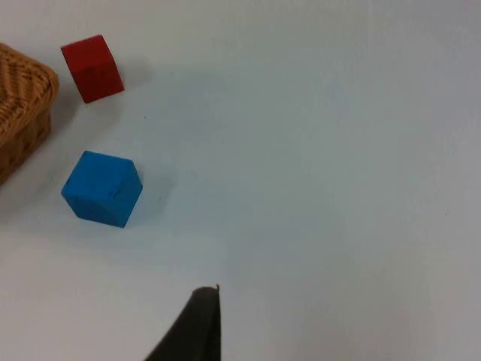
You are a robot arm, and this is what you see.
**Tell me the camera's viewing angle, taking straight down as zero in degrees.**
34

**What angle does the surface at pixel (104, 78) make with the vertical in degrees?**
1

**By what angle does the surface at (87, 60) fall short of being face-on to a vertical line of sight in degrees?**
3

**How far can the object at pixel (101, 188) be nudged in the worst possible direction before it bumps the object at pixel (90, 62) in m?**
0.112

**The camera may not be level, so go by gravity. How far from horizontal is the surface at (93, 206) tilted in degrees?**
89

